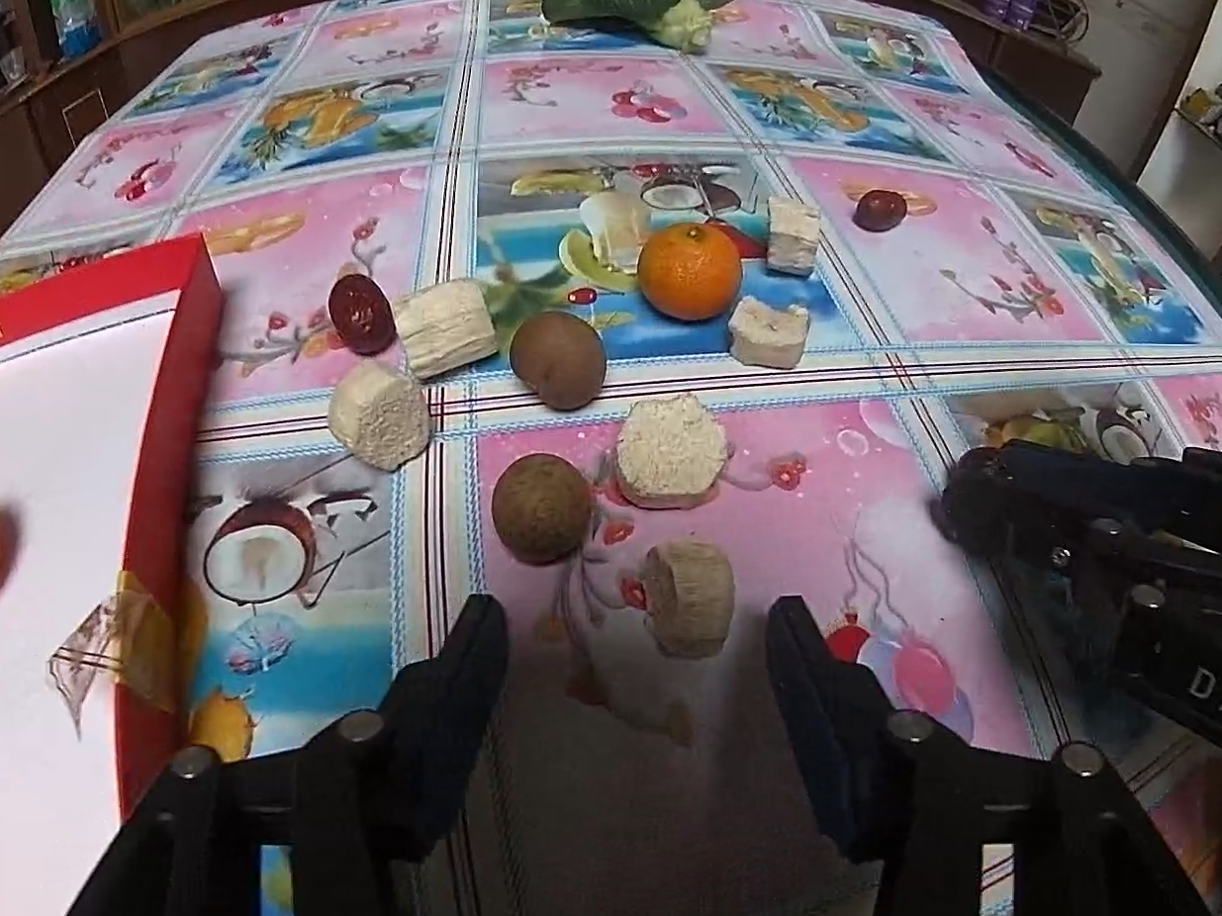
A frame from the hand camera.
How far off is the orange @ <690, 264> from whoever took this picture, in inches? 6.8 inches
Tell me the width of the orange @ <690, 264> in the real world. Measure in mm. 31 millimeters
